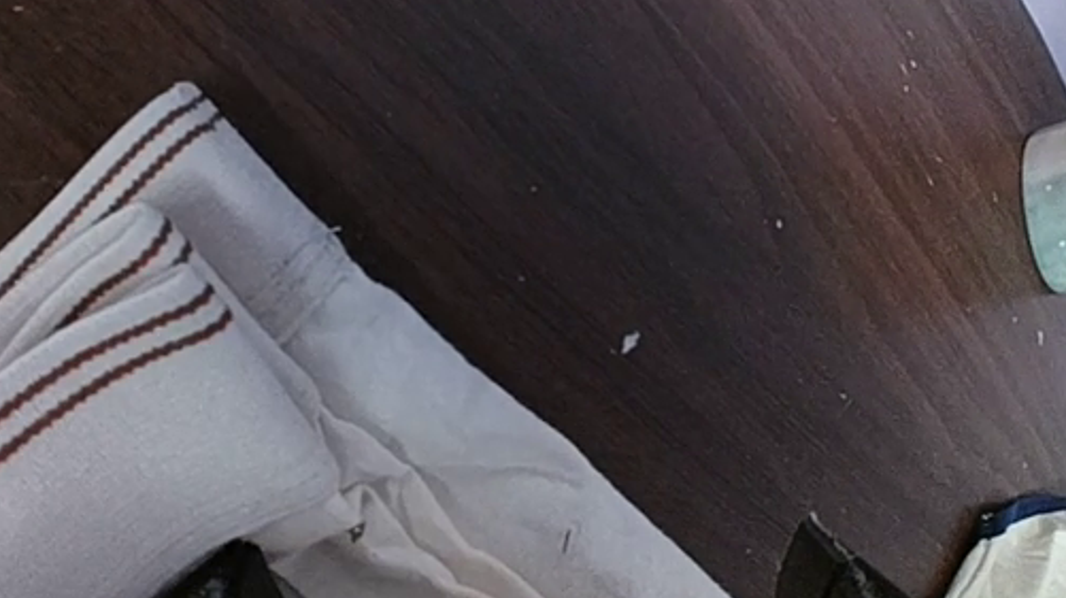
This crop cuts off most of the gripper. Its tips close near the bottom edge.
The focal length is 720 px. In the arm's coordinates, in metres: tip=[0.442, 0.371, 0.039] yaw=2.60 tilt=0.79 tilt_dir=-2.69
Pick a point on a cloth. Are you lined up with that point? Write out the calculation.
Cloth: pixel (171, 377)
Going straight down, the gripper lands at: (474, 559)
Offset right in the picture ≈ -0.048 m
Offset up in the picture ≈ 0.031 m
Picture right, in the arm's axes = (cos(yaw), sin(yaw)) = (cos(2.60), sin(2.60)) = (-0.857, 0.516)
Picture up, in the arm's axes = (-sin(yaw), cos(yaw)) = (-0.516, -0.857)
Move = offset right × picture right + offset up × picture up = -0.048 × (-0.857, 0.516) + 0.031 × (-0.516, -0.857) = (0.025, -0.051) m
Goal = tip + move = (0.442, 0.371) + (0.025, -0.051) = (0.467, 0.320) m
Length of the move = √(0.025² + (-0.051)²) = 0.057 m
Lined up (within 0.02 m)? 0.057 ≥ 0.02, so no
